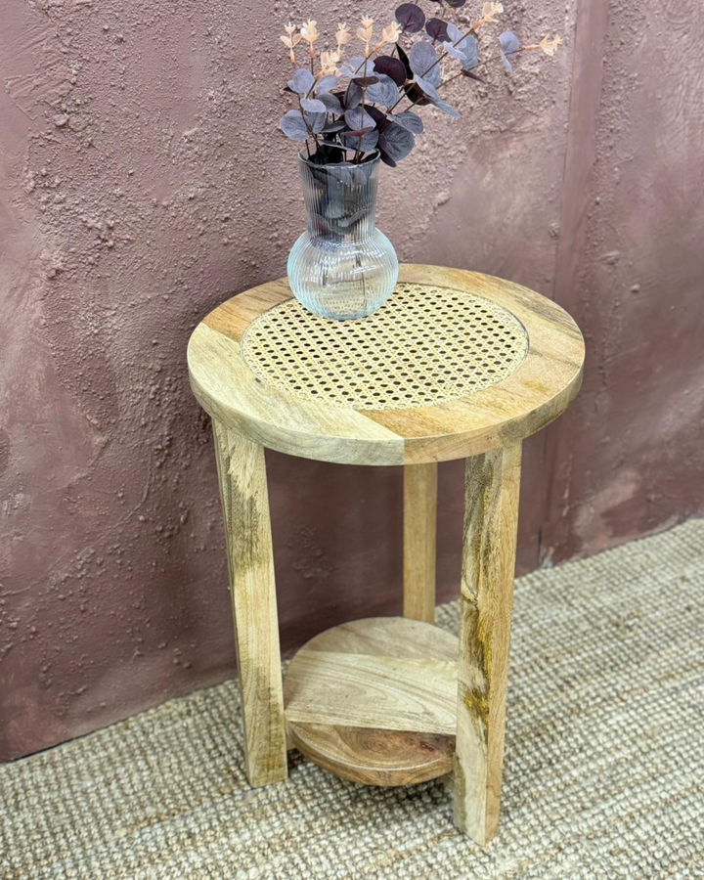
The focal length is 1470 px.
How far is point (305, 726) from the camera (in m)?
1.713
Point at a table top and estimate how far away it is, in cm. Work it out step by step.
Pixel: (390, 370)
Endpoints: (191, 378), (581, 361)
Span in pixels = sqrt((581 - 191)**2 + (378 - 361)**2) = 390 px
True span ~ 39.5 cm
Depth = focal length * true span / span in pixels = 1470 * 39.5 / 390 = 148.9 cm
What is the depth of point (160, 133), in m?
1.569
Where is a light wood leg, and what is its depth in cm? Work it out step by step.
Pixel: (486, 638)
Endpoints: (474, 840), (498, 450)
Span in pixels = sqrt((498 - 474)**2 + (840 - 450)**2) = 391 px
True span ~ 41.2 cm
Depth = focal length * true span / span in pixels = 1470 * 41.2 / 391 = 154.9 cm
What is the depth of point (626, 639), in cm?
199.3
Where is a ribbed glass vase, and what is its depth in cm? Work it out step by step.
Pixel: (342, 243)
Endpoints: (340, 163), (344, 320)
Span in pixels = sqrt((344 - 340)**2 + (320 - 163)**2) = 157 px
True span ~ 16.3 cm
Depth = focal length * true span / span in pixels = 1470 * 16.3 / 157 = 152.6 cm
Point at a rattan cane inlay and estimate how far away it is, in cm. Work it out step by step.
Pixel: (388, 350)
Endpoints: (245, 358), (527, 342)
Span in pixels = sqrt((527 - 245)**2 + (358 - 342)**2) = 282 px
True span ~ 29.2 cm
Depth = focal length * true span / span in pixels = 1470 * 29.2 / 282 = 152.2 cm
